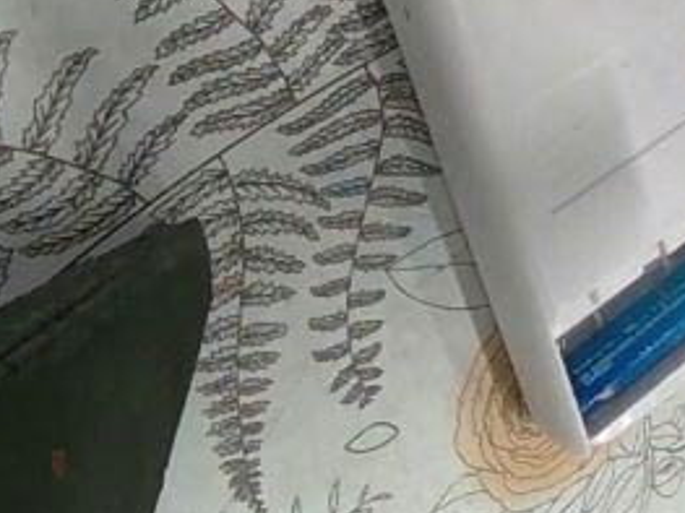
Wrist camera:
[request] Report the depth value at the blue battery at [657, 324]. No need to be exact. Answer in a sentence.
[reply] The estimated depth of the blue battery at [657, 324] from the camera is 19 cm.
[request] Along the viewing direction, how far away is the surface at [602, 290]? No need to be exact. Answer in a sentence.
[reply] The range from the camera to the surface at [602, 290] is 18 cm.
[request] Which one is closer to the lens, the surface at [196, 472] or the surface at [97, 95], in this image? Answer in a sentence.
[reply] Between the surface at [196, 472] and the surface at [97, 95], the one closer to the camera is the surface at [97, 95].
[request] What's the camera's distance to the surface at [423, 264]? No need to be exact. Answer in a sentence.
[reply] The distance from the camera to the surface at [423, 264] comes out to 18 cm.
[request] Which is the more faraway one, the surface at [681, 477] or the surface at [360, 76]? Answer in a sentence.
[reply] Ranking the surface at [681, 477] and the surface at [360, 76] by depth, the farther comes out as the surface at [681, 477].
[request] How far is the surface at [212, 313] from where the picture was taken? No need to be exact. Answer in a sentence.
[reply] The surface at [212, 313] is at a depth of 16 cm.
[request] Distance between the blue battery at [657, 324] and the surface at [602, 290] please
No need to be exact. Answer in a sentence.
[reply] The Euclidean distance from the blue battery at [657, 324] to the surface at [602, 290] measures 2 cm.
